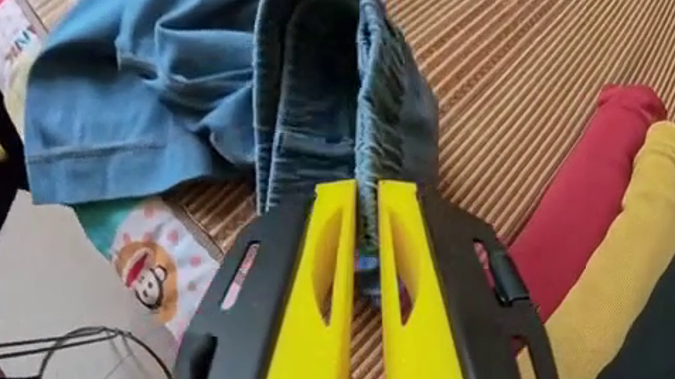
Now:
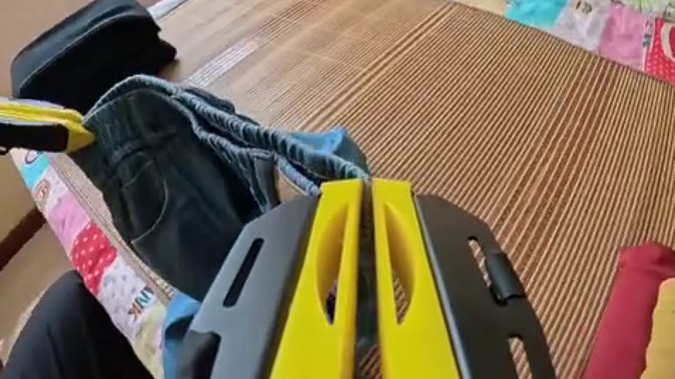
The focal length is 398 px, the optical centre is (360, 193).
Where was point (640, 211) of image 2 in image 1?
[629, 61]
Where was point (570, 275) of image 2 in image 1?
[543, 93]
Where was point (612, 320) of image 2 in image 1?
[585, 150]
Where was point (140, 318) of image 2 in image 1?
[17, 64]
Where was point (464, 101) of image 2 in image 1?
out of view
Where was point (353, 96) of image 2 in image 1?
out of view
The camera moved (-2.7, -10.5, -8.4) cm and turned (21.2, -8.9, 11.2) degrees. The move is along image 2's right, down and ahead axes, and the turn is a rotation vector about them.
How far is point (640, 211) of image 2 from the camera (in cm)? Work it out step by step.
In image 1: (629, 61)
Lens distortion: too large to triangulate
Estimated depth ≈ 49.7 cm
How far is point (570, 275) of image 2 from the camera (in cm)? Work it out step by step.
In image 1: (543, 93)
Lens distortion: too large to triangulate
Estimated depth ≈ 45.7 cm
